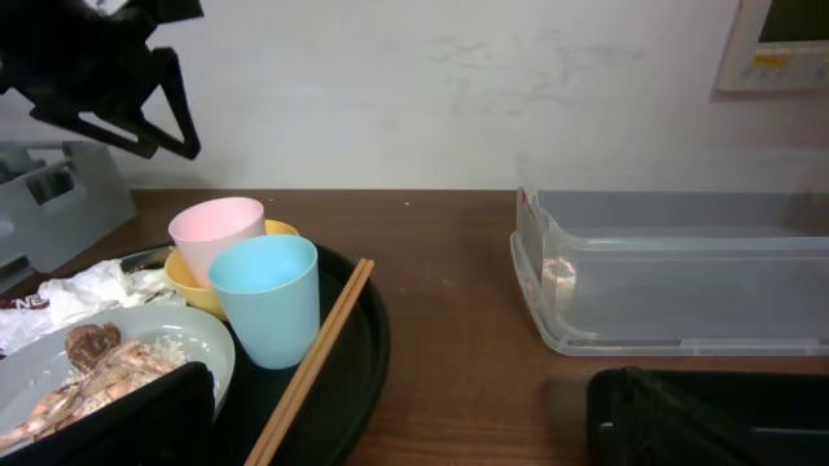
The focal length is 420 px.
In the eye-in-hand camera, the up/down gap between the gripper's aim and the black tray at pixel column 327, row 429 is 162 mm down.
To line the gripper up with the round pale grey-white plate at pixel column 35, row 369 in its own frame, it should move 290 mm to the left and 159 mm down.
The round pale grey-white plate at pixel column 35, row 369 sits 374 mm from the gripper's fingertips.
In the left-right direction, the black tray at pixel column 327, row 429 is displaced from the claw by 56 mm to the left.
